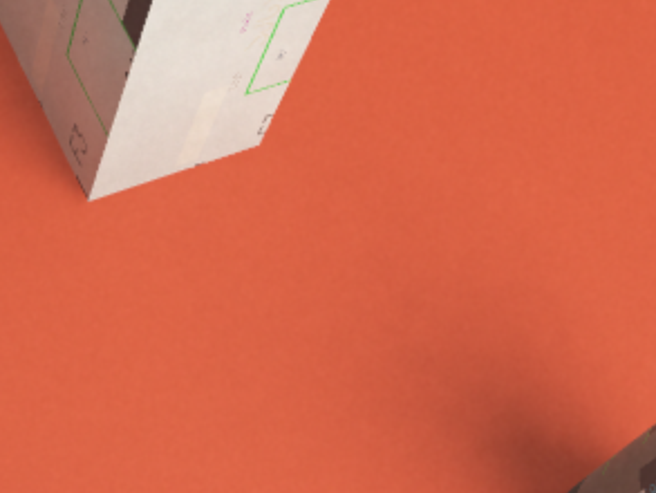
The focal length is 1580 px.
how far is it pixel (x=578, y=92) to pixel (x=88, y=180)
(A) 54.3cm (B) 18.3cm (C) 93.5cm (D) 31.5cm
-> B
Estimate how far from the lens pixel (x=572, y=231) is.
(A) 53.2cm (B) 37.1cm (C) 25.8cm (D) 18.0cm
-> A
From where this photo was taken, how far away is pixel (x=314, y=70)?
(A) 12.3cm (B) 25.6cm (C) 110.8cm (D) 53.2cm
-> D
